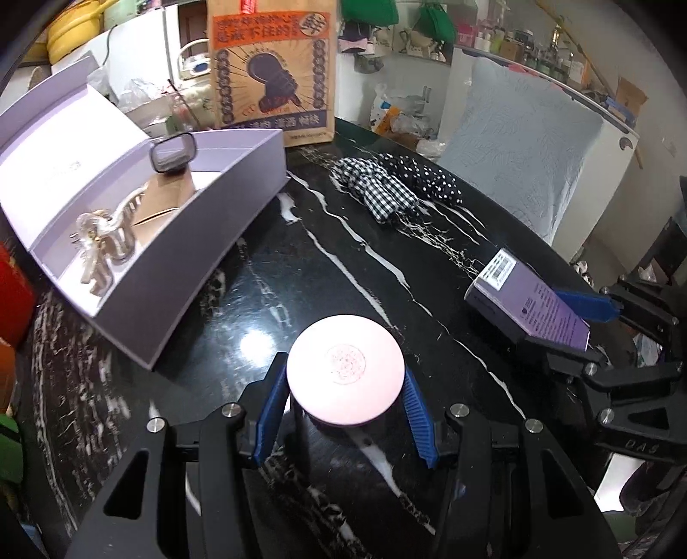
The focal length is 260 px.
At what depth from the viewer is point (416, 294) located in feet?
0.565

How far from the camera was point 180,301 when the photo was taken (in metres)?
0.150

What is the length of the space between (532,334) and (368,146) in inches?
12.20

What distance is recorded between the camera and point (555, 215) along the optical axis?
530 millimetres

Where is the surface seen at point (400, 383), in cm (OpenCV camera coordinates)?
(2.4, 3.8, 10.1)

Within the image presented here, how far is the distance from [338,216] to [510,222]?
0.605 feet

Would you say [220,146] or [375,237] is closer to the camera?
[375,237]

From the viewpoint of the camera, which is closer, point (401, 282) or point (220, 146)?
point (401, 282)

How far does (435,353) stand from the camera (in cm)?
14.7

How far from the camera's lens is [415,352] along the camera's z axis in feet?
0.482

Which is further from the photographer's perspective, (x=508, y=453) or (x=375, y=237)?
(x=375, y=237)

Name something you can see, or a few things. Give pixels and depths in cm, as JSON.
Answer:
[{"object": "small black-framed case", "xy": [173, 154], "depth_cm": 18.2}, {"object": "tan envelope", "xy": [163, 200], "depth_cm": 16.8}, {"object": "open lilac gift box", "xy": [180, 258], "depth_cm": 14.3}, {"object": "purple box", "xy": [533, 301], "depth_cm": 12.8}, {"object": "round pink compact", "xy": [346, 375], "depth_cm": 10.3}, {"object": "black marble tabletop", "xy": [301, 267], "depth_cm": 18.4}]

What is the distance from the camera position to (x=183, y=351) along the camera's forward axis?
14.1 centimetres

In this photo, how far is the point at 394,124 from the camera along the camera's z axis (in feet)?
5.266

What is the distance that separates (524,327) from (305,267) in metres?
0.145

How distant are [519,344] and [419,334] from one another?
6.2 cm

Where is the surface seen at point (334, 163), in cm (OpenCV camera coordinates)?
(-0.9, -14.9, 28.3)

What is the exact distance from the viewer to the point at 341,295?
17.0cm
